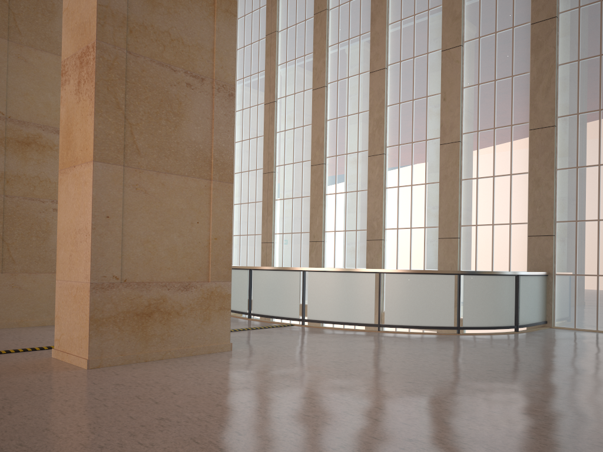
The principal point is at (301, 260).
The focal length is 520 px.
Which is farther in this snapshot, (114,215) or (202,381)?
(114,215)

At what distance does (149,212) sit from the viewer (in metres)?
9.62

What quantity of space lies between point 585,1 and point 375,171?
8933 millimetres

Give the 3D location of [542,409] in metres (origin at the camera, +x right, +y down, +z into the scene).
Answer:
(3.13, 1.95, 6.77)

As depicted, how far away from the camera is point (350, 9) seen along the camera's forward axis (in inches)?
896

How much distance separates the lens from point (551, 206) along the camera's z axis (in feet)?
54.5

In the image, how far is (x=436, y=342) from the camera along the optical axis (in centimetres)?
1284

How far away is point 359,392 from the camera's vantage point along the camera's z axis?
24.7 feet

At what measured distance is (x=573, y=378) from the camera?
8789mm

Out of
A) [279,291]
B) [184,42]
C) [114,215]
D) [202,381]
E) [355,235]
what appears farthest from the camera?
[355,235]

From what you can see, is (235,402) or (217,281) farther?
(217,281)

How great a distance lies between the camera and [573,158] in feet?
53.6

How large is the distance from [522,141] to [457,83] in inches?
132

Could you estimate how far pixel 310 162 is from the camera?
2425cm

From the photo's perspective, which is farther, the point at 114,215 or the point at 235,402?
the point at 114,215

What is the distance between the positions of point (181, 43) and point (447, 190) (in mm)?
12023

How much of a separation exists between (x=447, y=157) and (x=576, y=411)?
13.9m

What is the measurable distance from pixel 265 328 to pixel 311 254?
9.32m

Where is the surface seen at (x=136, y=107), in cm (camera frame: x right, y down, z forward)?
(-299, -276, 942)

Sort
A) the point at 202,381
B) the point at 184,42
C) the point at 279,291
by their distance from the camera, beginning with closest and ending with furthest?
the point at 202,381 → the point at 184,42 → the point at 279,291

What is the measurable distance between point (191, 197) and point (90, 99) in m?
2.48

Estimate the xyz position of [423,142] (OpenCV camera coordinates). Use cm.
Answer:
(471, -455, 2008)

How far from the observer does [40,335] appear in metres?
12.6
